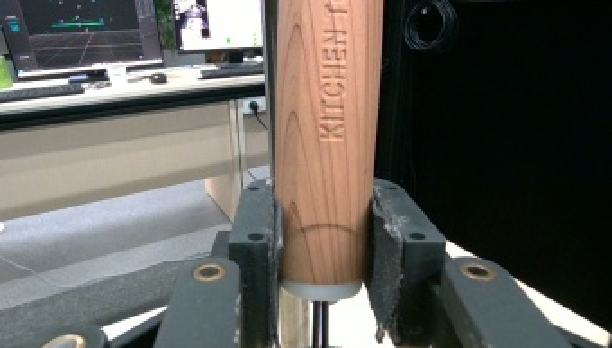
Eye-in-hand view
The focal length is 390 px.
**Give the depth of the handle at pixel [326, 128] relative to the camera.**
8.8 centimetres

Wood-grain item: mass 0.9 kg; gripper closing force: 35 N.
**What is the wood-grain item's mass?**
The wood-grain item's mass is 0.9 kg.

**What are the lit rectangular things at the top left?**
They are computer monitors.

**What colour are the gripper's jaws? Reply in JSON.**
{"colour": "black"}

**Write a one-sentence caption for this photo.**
A robotic gripper holds a wood-grain cylindrical handle upright in front of an office desk with computers.

